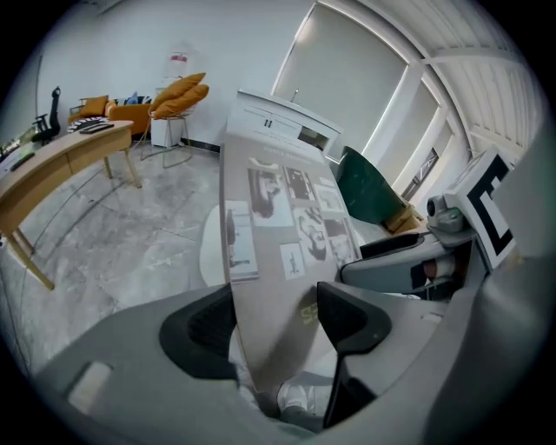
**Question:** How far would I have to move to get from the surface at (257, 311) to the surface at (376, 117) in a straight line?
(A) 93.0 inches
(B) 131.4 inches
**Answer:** (A)

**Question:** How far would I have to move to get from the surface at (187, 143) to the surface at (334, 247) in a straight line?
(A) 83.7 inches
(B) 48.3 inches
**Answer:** (A)

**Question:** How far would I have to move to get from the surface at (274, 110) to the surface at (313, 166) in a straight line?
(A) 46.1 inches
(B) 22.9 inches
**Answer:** (A)

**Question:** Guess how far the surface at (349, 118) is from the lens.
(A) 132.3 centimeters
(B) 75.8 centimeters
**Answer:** (A)

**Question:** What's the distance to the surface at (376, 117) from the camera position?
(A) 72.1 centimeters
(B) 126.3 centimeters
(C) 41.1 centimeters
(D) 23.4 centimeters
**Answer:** (B)

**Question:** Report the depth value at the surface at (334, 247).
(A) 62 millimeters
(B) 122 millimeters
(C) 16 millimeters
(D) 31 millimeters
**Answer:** (B)

